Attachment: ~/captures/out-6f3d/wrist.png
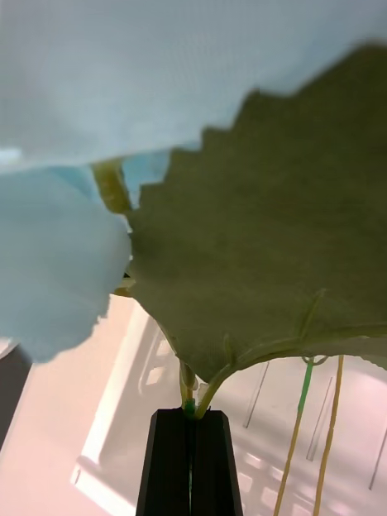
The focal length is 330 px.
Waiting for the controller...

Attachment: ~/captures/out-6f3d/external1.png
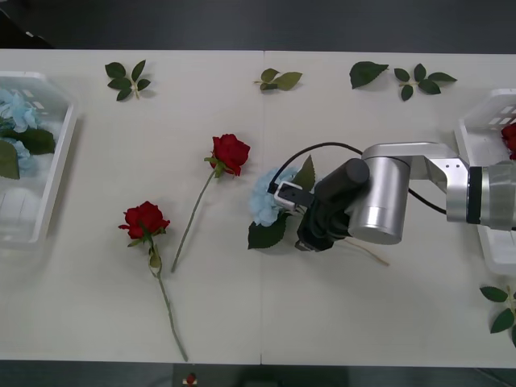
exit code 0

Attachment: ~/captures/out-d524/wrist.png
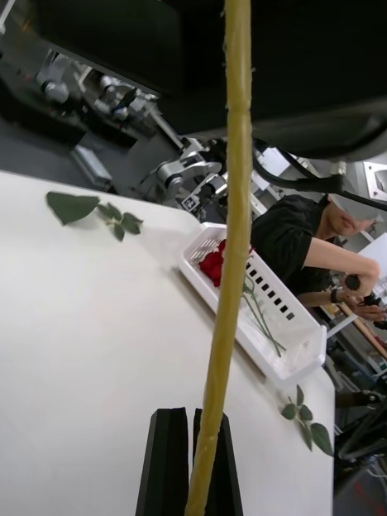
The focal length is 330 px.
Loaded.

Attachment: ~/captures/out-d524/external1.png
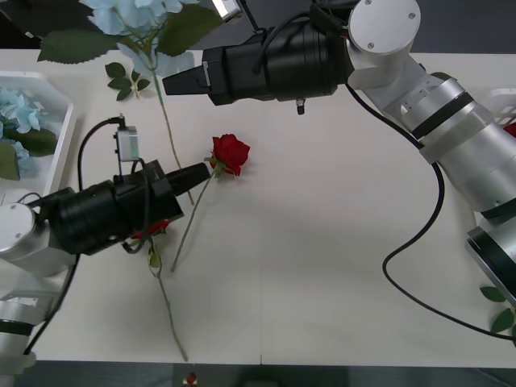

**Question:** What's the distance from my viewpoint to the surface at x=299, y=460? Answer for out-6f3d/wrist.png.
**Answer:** 28.3 cm

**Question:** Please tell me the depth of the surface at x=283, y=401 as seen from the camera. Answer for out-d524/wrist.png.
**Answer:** 64.5 cm

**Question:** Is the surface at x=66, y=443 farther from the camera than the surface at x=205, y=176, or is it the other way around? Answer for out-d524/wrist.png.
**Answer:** The surface at x=205, y=176

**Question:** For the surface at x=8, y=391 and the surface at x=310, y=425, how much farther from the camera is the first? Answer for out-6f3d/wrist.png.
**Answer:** 12.2 cm

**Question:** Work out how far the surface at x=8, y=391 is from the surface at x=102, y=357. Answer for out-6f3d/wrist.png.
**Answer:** 14.7 cm

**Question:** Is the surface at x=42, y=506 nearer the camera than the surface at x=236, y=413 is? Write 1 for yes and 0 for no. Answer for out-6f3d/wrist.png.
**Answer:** 0

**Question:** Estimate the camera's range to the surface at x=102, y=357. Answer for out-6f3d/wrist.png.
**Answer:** 37.3 cm

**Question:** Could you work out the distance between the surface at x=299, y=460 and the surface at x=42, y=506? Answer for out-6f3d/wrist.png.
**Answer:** 30.1 cm

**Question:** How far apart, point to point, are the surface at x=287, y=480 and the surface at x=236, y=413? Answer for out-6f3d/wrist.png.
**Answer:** 6.8 cm

